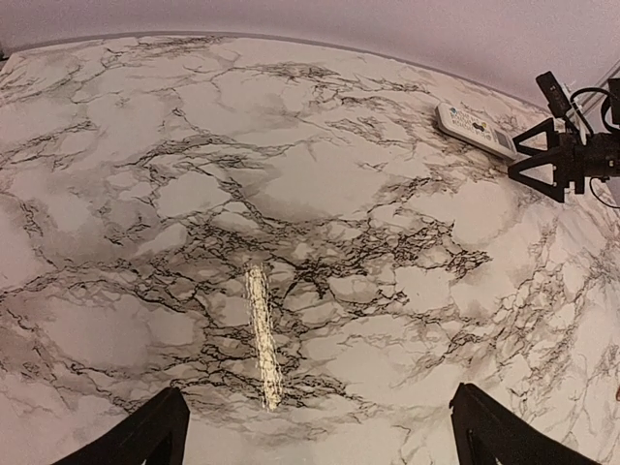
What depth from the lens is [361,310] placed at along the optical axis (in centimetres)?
24.0

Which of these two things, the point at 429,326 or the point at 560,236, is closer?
the point at 429,326

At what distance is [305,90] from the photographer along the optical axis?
334mm

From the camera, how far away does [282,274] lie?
0.234m

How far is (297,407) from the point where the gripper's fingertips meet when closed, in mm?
118

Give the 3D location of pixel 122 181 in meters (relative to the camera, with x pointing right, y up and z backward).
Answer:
(-0.154, 0.046, -0.227)

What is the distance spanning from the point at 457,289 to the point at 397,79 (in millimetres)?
294

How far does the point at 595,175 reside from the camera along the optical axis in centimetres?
30.3

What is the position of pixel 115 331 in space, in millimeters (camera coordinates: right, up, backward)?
(-131, -61, -181)

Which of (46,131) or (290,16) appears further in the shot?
(290,16)

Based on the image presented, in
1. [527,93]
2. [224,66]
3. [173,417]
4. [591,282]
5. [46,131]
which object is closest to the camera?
[173,417]

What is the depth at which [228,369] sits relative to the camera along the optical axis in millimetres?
194

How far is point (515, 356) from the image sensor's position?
10.34 inches

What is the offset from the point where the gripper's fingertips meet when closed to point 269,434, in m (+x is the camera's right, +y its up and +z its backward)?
(-0.031, -0.071, -0.089)

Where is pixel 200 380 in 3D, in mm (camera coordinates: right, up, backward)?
(-73, -89, -185)

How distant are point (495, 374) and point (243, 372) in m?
0.218

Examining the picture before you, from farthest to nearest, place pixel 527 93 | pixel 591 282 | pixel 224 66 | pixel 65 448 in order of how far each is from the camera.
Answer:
pixel 527 93 → pixel 591 282 → pixel 224 66 → pixel 65 448

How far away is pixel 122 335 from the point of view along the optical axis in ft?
0.595

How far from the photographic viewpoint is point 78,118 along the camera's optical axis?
9.41 inches

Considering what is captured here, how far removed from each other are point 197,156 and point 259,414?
20.5 cm

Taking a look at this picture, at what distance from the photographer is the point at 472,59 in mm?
484

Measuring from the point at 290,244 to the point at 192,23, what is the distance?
0.343 m

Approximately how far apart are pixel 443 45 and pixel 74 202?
1.828 feet

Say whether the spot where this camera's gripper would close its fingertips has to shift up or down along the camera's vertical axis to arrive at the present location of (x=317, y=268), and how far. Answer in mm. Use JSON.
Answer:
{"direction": "up", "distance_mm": 31}

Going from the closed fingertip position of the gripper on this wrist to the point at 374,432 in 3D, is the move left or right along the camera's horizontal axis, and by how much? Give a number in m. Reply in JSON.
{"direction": "right", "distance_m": 0.040}

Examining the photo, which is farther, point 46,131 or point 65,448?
point 46,131

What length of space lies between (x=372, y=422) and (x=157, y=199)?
0.751ft
